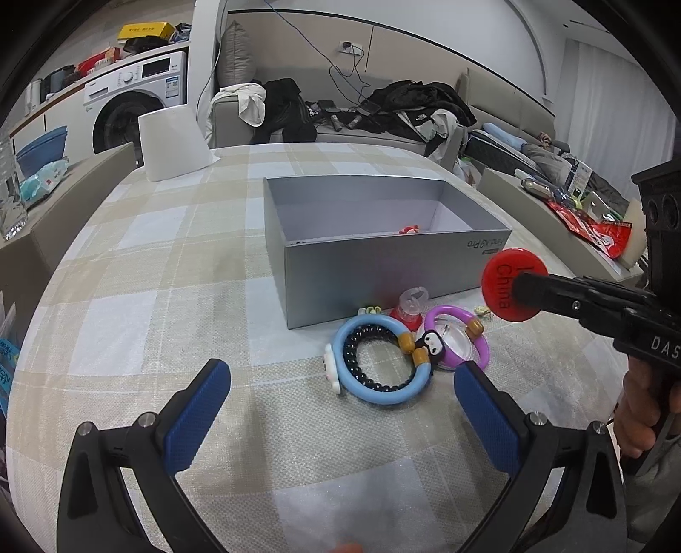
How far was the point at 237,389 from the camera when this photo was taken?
130 millimetres

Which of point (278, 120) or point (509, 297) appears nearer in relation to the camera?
point (509, 297)

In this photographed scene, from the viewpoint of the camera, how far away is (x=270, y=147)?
47.5 centimetres

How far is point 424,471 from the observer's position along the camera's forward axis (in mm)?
107

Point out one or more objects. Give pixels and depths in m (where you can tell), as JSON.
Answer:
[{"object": "tabletop", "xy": [170, 264], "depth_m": 0.193}, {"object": "grey box", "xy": [383, 272], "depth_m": 0.158}, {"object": "black bead bracelet", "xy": [362, 362]}, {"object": "red round badge", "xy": [498, 275], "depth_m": 0.115}]

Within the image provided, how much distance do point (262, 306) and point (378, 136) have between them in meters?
1.281

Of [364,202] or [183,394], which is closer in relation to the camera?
[183,394]

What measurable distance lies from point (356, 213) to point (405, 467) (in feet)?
0.676

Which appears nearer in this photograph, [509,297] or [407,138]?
[509,297]

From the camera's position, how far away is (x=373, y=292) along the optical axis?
168mm

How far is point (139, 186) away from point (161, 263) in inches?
10.05

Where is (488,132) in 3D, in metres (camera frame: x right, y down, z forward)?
(1.269, -1.361, 1.678)

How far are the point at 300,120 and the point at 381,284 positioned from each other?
124.0 centimetres

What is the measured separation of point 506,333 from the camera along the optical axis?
0.184m

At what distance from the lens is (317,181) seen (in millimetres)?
201

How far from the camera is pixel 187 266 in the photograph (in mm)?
194

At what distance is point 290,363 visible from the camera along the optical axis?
0.147 m

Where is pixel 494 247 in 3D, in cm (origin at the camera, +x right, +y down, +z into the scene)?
(12.5, -3.5, 18.5)
